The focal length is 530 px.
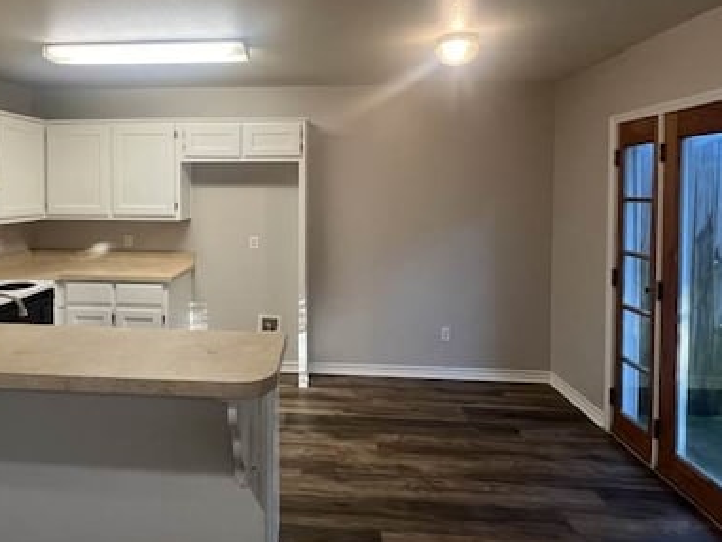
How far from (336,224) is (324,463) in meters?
2.03

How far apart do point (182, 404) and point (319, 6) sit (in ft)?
6.27

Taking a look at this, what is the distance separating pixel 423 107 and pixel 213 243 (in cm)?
220

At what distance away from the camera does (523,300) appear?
484 cm

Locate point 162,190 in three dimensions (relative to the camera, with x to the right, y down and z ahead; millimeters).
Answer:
(-1671, -674, 4142)

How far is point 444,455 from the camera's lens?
11.6 ft

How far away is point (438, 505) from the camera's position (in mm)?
3012

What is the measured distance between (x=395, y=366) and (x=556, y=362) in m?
1.32

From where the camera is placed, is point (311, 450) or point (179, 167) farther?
point (179, 167)

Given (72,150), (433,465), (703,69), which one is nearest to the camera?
(703,69)

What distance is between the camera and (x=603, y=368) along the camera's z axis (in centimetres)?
407

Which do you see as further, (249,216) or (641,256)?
(249,216)

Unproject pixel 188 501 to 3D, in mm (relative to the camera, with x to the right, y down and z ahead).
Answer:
(-550, 707, 1681)

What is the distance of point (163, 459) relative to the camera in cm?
166

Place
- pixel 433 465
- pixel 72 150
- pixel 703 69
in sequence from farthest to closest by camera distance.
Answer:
pixel 72 150
pixel 433 465
pixel 703 69

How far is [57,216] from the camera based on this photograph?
4.08m

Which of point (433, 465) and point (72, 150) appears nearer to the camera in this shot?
point (433, 465)

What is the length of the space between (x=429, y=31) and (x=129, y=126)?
256cm

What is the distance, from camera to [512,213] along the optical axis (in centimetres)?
472

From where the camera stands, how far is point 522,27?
294cm

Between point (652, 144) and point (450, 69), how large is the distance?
5.09ft

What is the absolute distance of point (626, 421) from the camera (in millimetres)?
3848

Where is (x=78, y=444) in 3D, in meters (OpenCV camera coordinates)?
(-0.91, 0.55, 1.65)
